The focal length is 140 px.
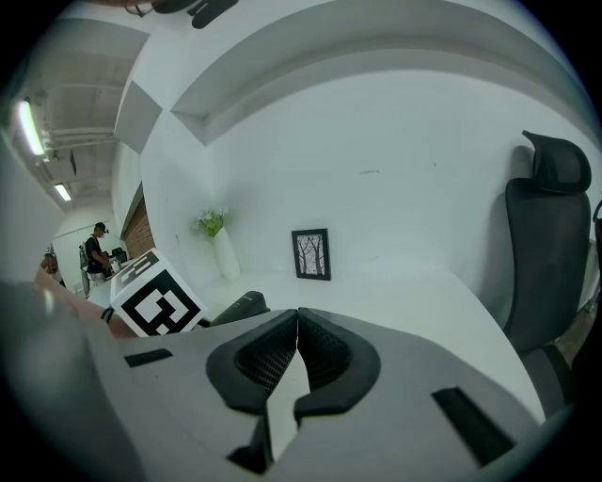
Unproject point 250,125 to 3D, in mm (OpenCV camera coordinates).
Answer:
(-171, -379, 387)

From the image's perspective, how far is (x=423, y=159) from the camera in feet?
0.853

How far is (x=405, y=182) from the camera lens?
294 millimetres

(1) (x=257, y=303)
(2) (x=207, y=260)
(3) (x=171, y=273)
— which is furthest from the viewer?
(2) (x=207, y=260)

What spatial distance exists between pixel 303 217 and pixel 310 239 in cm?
6.8

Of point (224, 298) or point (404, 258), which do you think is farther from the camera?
point (224, 298)

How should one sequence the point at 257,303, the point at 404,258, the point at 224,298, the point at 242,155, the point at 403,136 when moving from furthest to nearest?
the point at 242,155 → the point at 224,298 → the point at 404,258 → the point at 403,136 → the point at 257,303

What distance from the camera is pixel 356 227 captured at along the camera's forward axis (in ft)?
1.213

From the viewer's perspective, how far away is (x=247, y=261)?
0.541 meters

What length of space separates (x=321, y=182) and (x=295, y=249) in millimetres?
211

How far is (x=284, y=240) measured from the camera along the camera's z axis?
0.457m

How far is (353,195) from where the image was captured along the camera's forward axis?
13.80 inches

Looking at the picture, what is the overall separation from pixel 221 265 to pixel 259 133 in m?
0.486

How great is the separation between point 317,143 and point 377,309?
429mm

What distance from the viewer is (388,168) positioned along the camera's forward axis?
300 millimetres

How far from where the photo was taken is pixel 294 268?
0.472 metres

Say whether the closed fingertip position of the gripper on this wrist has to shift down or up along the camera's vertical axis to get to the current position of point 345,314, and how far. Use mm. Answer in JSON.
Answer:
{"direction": "down", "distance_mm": 103}

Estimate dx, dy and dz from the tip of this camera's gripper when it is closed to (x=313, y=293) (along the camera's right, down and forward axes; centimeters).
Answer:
(3.9, 9.1, 25.4)

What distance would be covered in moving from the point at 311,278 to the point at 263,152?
0.420m

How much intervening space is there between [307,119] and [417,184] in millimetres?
340

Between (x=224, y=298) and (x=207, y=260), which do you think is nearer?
(x=224, y=298)

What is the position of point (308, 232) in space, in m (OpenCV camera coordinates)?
(0.021, -0.019, 0.410)

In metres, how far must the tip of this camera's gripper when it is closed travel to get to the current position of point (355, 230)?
0.316

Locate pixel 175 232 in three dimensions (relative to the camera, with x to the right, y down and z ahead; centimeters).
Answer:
(-42.6, -1.9, 38.7)

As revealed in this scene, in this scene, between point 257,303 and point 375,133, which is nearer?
point 257,303

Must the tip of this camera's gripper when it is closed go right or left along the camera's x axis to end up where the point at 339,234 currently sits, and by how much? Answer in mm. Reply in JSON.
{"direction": "right", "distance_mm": 112}

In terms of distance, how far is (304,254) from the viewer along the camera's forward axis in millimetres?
429
